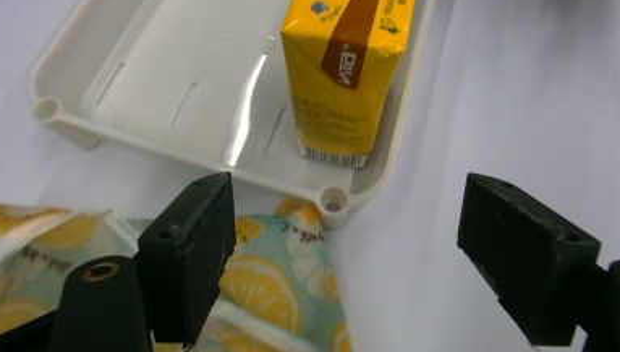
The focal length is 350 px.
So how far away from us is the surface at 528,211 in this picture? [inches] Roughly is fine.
I'd estimate 3 inches.

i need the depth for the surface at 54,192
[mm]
Close to 216 millimeters.

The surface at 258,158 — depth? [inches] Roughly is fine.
About 8 inches.

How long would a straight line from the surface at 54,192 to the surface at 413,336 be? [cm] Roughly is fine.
My estimate is 22 centimeters.

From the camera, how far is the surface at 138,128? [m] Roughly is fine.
It's about 0.23 meters away.

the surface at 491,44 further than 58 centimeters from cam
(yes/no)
no

